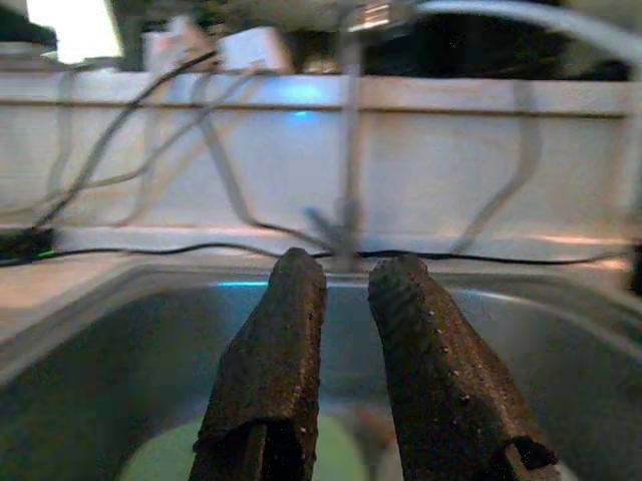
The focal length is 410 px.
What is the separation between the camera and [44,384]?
0.290 m

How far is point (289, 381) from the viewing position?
6.1 centimetres

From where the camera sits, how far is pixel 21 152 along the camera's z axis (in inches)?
20.51

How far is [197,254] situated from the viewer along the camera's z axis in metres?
0.536

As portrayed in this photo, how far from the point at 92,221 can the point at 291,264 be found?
542 mm

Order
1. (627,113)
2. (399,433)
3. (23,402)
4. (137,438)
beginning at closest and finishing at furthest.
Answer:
(399,433) → (23,402) → (137,438) → (627,113)

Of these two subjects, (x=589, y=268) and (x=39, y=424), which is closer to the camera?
(x=39, y=424)

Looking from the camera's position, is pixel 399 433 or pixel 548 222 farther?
pixel 548 222

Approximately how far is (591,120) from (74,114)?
651 millimetres

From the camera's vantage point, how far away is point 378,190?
0.532 meters

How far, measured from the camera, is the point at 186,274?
473 mm

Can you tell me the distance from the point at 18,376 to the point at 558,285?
0.517m

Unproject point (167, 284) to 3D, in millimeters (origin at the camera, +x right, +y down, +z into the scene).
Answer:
(-171, 54, 445)

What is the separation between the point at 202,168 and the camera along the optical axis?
51.8cm

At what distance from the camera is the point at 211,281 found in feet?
1.503

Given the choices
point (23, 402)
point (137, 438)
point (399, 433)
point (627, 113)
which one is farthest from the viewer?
point (627, 113)

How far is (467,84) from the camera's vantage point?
1.554ft

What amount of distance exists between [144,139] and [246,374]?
0.508 meters

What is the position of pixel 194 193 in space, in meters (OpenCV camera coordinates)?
(-0.168, -0.055, 0.529)

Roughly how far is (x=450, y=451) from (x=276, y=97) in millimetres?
479

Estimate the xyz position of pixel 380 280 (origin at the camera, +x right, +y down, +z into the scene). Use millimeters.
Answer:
(14, 11, 95)

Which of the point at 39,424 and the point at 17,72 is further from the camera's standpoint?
the point at 17,72
